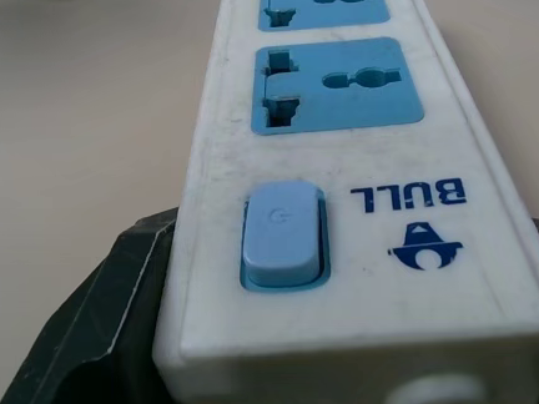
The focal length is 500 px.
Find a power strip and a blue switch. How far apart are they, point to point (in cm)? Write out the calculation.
Power strip: at (364, 283), depth ≈ 6.6 cm
Blue switch: at (281, 257), depth ≈ 6.5 cm
Gap in the image plane ≈ 1.2 cm
Depth gap = 6.6 − 6.5 = 0.1 cm
Total distance = √(gap in the image plane² + depth gap²) = √(1.2² + 0.1²) = 1.2 cm
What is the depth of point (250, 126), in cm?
9.0
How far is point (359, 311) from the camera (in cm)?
6.3
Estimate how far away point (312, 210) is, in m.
0.07
